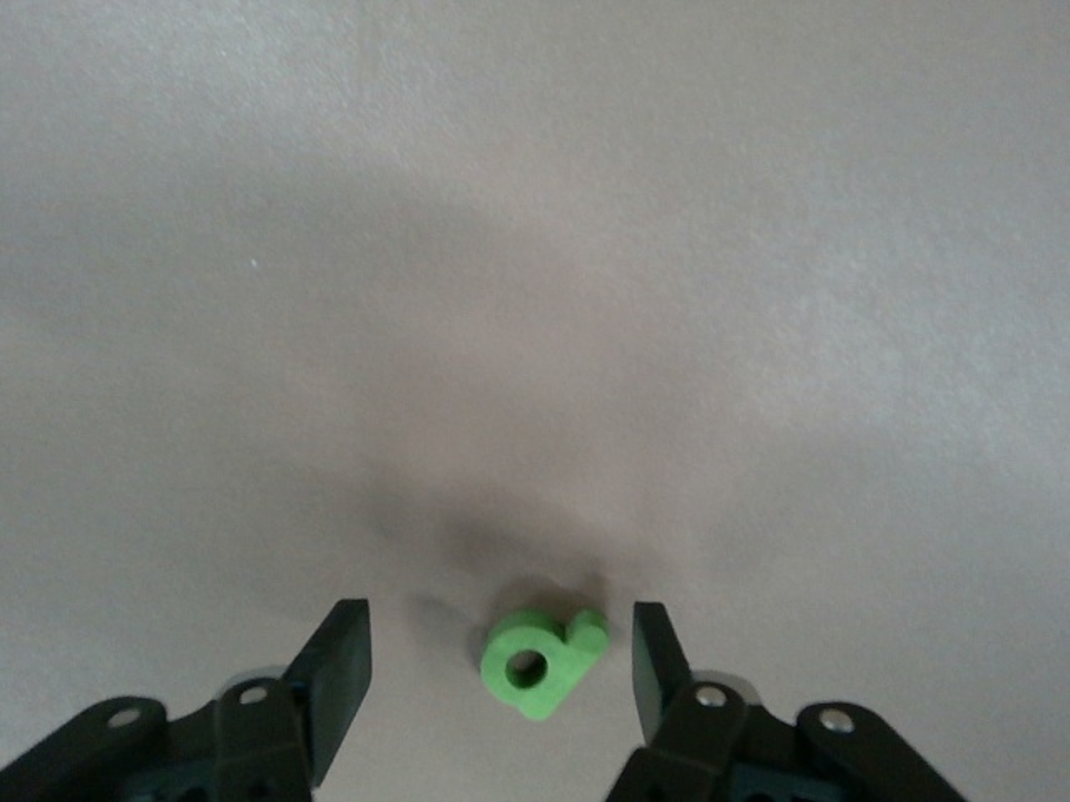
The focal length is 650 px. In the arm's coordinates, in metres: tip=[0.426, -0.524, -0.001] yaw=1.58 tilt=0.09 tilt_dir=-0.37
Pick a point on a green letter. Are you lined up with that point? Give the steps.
Green letter: at (542, 660)
Going straight down, the gripper lands at: (499, 653)
Error right in the picture ≈ 0.011 m
Error up in the picture ≈ -0.004 m
Picture right, in the arm's axes = (cos(yaw), sin(yaw)) = (cos(1.58), sin(1.58)) = (-0.009, 1.000)
Picture up, in the arm's axes = (-sin(yaw), cos(yaw)) = (-1.000, -0.009)
Move = error right · picture right + error up · picture up = 0.011 · (-0.009, 1.000) + (-0.004) · (-1.000, -0.009) = (0.004, 0.011) m
Goal = tip + move = (0.426, -0.524) + (0.004, 0.011) = (0.430, -0.513) m
Distance to move = √(0.004² + 0.011²) = 0.012 m
Lined up (within 0.02 m)? 0.012 < 0.02, so yes
